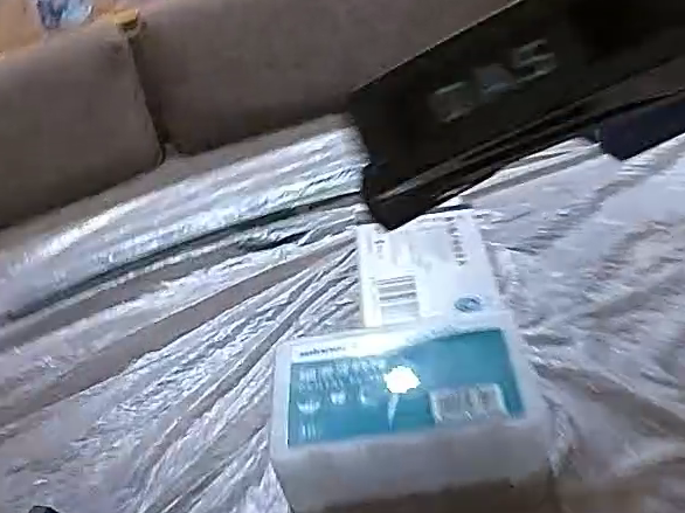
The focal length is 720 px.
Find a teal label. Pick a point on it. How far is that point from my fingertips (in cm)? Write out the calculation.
Where the fingertips would meet: at (369, 511), depth ~ 13.1 cm
Teal label: at (440, 380), depth ~ 20.1 cm
Forward = object depth - fingertip depth = 20.1 - 13.1 = 7.0 cm
Right of the fingertips ~ 2.0 cm
Down from the fingertips ~ -1.9 cm
Straight-line distance = sqrt(forward**2 + right**2 + down**2) = sqrt(7.0**2 + 2.0**2 + (-1.9)**2) = 7.5 cm
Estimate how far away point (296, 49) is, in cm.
144.7
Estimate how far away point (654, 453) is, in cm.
19.9
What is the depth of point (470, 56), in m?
0.116
